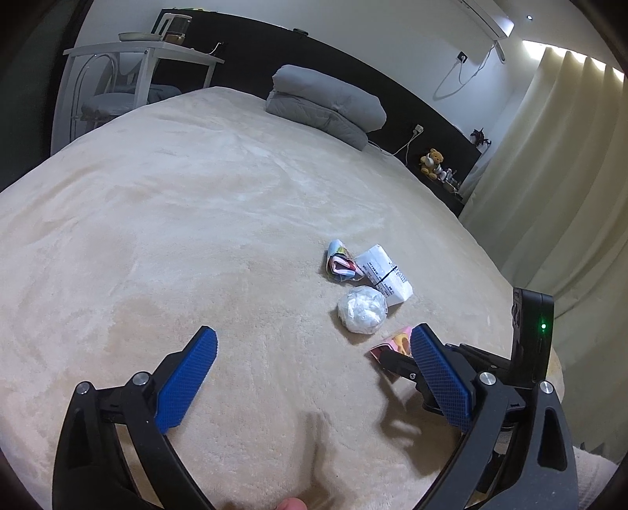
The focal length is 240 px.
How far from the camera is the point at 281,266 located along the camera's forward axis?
25.5cm

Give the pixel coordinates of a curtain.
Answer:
[569, 196]

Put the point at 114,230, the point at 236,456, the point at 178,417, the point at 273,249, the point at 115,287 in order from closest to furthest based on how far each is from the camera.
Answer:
1. the point at 178,417
2. the point at 236,456
3. the point at 115,287
4. the point at 114,230
5. the point at 273,249

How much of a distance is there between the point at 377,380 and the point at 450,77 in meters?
2.331

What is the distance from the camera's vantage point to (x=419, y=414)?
185 millimetres

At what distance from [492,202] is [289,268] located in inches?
79.12

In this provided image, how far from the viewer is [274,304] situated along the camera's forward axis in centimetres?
21.4

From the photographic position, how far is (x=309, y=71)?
1054mm

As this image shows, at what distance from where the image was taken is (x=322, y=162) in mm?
647

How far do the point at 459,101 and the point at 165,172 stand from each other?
92.31 inches

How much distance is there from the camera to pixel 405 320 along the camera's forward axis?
288mm

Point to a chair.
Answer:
(130, 79)

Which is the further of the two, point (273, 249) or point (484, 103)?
point (484, 103)

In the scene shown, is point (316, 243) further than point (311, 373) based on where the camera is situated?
Yes

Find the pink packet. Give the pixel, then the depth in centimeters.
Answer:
(397,341), 21.9 centimeters

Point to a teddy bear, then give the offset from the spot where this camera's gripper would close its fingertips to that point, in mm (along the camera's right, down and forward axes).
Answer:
(432,161), offset (997, -897, 1645)

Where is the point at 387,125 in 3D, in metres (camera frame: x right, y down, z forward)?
(0.564, -1.074, 1.627)

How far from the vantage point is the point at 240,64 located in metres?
1.197

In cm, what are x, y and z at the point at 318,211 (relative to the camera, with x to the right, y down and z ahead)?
(0.5, -8.1, 38.3)

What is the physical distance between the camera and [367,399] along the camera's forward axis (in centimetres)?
18.0

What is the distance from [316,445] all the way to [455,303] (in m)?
0.353
